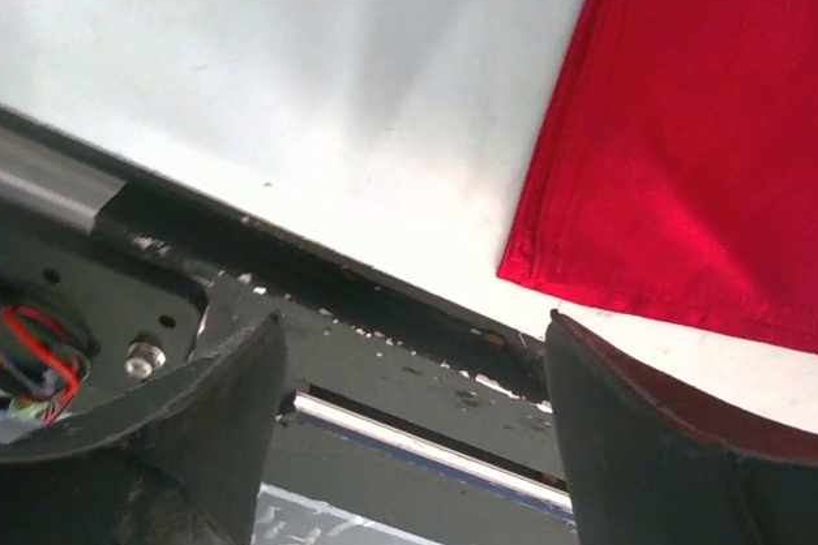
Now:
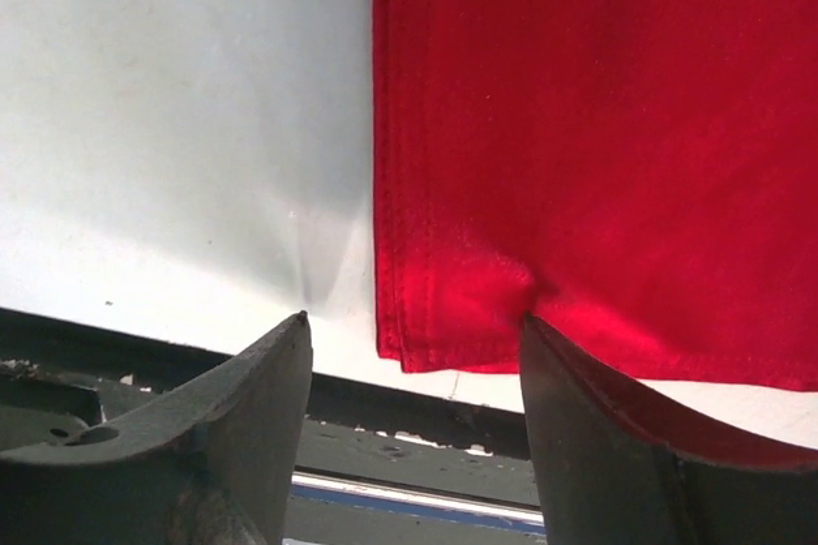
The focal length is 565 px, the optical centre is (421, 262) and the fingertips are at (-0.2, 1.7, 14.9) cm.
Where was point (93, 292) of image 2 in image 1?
[259, 171]
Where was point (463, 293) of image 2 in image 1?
[602, 207]
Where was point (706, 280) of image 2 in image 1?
[806, 225]
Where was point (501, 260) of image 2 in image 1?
[647, 173]
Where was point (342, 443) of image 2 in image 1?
[422, 381]
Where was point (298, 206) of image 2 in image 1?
[482, 104]
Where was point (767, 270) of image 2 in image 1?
out of view
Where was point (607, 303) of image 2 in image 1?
[718, 235]
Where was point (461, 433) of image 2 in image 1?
[533, 388]
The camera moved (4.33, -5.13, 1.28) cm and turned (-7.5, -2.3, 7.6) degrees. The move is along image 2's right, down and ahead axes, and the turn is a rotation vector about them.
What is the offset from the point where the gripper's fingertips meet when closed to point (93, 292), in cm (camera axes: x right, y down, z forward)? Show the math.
Match in image 1: (259, 171)
Lens distortion: small
With the camera's turn undone = (259, 171) rotated by (7.5, 2.3, -7.6) degrees = (263, 116)
Parallax in y = 116 − 292 = -176 px
Pixels from centre = 116 − 262 = -146 px
Depth = (focal length × move down − pixels from centre × move ahead) / parallax = (565 × (-5.13) − (-146) × 1.28) / (-176) = (-2898.45 − (-186.88)) / (-176) = -2711.57 / (-176) = 15.4 cm
Right of the camera = (x − centre x) × depth / focal length = (93 − 421) × 15.4 / 565 = -8.9 cm
Down from the camera = (y − centre y) × depth / focal length = (292 − 262) × 15.4 / 565 = 0.8 cm
From the fingertips = (right, down, depth) − fingertips = (-8.9, 0.8, 15.4) − (-0.2, 1.7, 14.9) = (-8.7, -0.9, 0.5) cm
Between the fingers? no
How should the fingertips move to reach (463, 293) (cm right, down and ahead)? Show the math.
Match in image 1: (602, 207)
Lens distortion: small
With the camera's turn undone = (602, 207) rotated by (7.5, 2.3, -7.6) degrees = (618, 104)
Parallax in y = 104 − 293 = -189 px
Pixels from centre = 104 − 262 = -158 px
Depth = (focal length × move down − pixels from centre × move ahead) / parallax = (565 × (-5.13) − (-158) × 1.28) / (-189) = (-2898.45 − (-202.24)) / (-189) = -2696.21 / (-189) = 14.3 cm
Right of the camera = (x − centre x) × depth / focal length = (463 − 421) × 14.3 / 565 = 1.1 cm
Down from the camera = (y − centre y) × depth / focal length = (293 − 262) × 14.3 / 565 = 0.8 cm
From the fingertips = (right, down, depth) − fingertips = (1.1, 0.8, 14.3) − (-0.2, 1.7, 14.9) = (1.3, -0.9, -0.6) cm
Between the fingers? maybe
